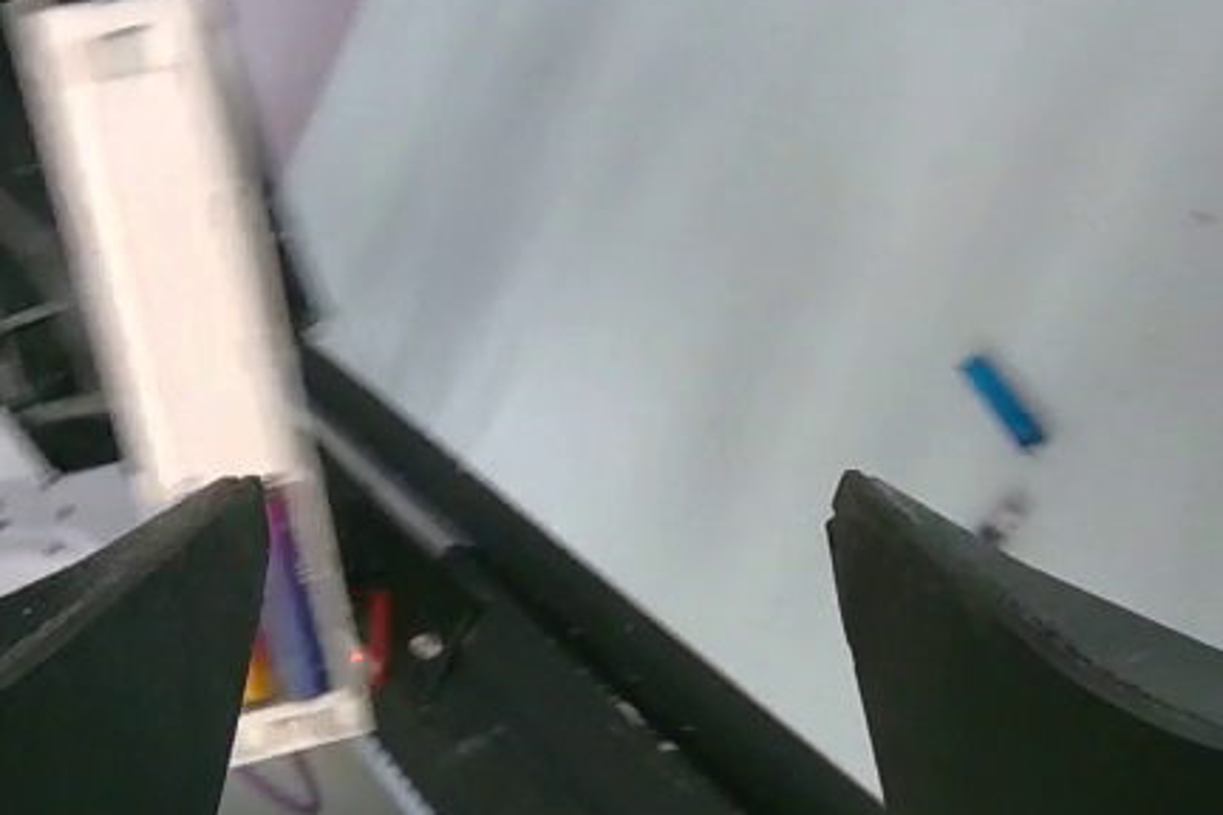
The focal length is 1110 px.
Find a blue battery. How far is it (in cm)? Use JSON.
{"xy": [980, 369], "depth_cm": 42.9}
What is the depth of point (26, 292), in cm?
26.0
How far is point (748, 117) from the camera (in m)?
0.534
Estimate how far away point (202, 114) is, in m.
0.195
